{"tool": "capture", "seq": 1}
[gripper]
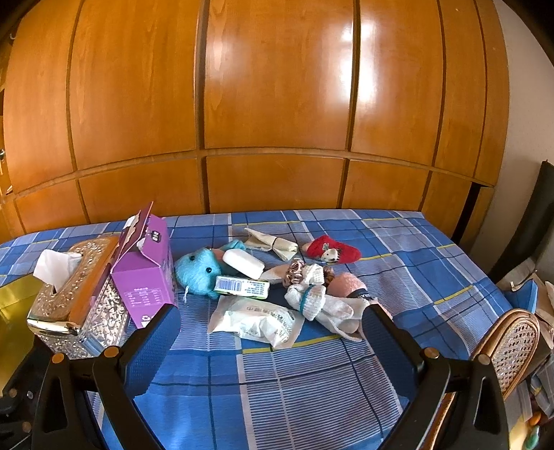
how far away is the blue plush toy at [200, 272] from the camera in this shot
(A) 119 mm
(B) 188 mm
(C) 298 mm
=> C
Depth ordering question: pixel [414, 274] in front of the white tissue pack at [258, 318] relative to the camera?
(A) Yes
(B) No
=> B
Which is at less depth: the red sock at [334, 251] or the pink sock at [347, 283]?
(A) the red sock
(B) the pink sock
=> B
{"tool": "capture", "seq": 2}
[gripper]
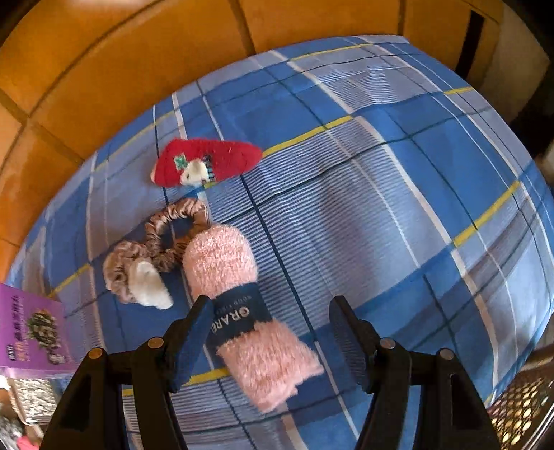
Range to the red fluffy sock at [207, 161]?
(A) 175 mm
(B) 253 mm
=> A
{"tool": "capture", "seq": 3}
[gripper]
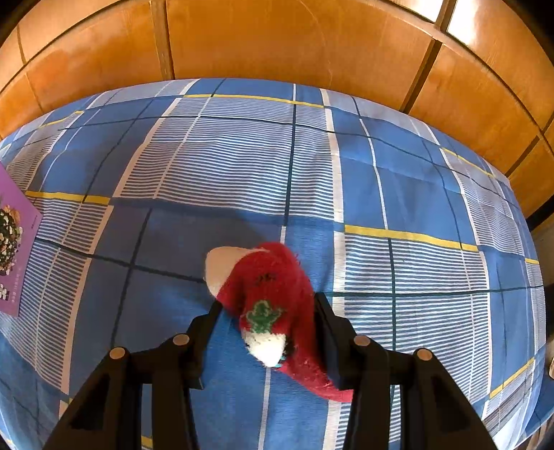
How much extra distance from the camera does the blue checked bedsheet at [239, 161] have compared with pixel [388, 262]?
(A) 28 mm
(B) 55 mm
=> A
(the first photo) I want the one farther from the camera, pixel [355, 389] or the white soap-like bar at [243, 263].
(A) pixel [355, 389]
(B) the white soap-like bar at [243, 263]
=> B
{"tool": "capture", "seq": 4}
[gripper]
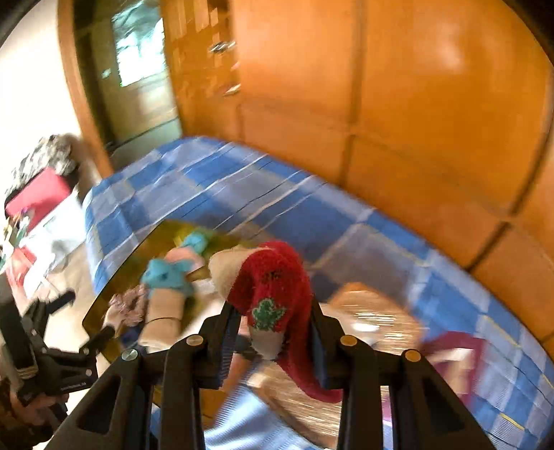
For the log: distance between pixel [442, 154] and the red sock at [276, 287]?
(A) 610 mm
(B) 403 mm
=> B
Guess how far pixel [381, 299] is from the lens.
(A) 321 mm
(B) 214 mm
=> B
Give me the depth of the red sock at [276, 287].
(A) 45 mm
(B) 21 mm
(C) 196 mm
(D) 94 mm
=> D
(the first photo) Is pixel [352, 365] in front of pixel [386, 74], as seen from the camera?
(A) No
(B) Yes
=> B
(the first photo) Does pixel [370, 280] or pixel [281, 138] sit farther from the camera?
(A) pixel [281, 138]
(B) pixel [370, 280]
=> A
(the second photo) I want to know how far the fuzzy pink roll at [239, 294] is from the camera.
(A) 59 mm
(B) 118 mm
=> B
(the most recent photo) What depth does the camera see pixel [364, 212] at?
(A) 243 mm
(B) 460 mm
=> B
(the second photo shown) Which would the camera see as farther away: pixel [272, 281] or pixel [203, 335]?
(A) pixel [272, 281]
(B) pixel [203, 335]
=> A
